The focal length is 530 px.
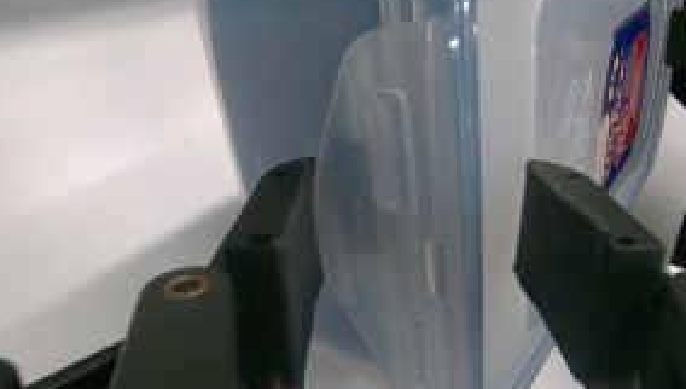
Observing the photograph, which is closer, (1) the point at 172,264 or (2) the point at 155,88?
(1) the point at 172,264

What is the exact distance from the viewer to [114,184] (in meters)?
0.171

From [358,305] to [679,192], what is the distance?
1.212 feet

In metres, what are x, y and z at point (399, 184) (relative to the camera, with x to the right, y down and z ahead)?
(0.011, -0.002, 0.104)

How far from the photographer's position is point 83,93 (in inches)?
7.26

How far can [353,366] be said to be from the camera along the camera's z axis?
16.9 centimetres

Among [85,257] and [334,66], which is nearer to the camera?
[334,66]

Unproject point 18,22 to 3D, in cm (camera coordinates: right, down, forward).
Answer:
(-10.8, -5.7, 18.7)

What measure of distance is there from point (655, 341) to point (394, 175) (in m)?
0.054

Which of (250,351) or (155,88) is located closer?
(250,351)

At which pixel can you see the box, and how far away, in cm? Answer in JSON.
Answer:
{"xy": [455, 167], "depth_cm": 9.7}

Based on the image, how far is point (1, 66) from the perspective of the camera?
0.576ft

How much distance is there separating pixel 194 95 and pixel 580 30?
13.9 cm

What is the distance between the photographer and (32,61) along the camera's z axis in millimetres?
182

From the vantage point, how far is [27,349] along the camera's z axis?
0.444 feet

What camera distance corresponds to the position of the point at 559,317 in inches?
3.63

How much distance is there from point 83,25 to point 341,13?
0.453 ft

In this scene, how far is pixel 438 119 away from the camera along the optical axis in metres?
0.094
